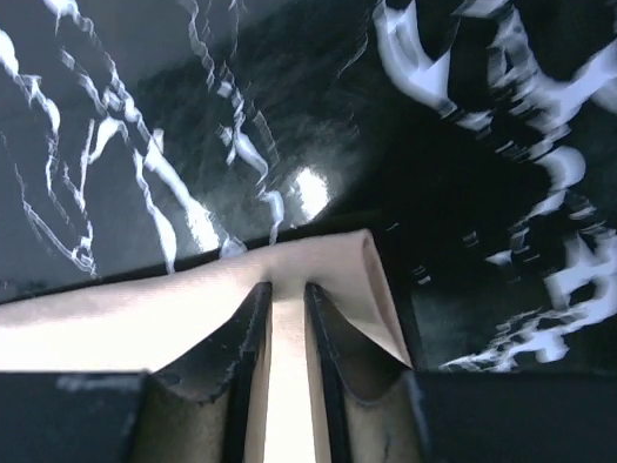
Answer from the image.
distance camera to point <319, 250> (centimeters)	14.0
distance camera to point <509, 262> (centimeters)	12.8
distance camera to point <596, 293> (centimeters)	12.3
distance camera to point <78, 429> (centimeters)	3.1
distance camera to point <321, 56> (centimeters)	12.2
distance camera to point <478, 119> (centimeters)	11.6
